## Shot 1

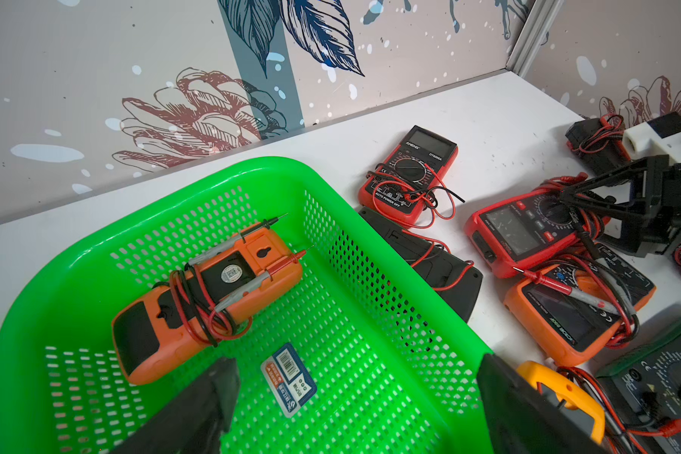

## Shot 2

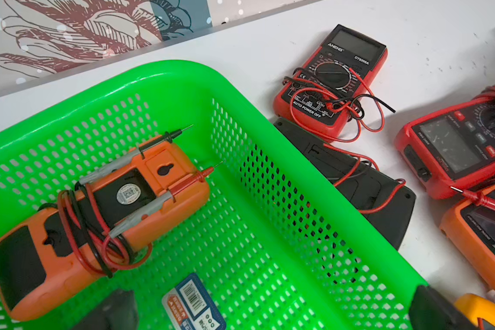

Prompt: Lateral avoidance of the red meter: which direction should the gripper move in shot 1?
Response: left

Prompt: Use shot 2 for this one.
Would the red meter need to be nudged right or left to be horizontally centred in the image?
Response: left

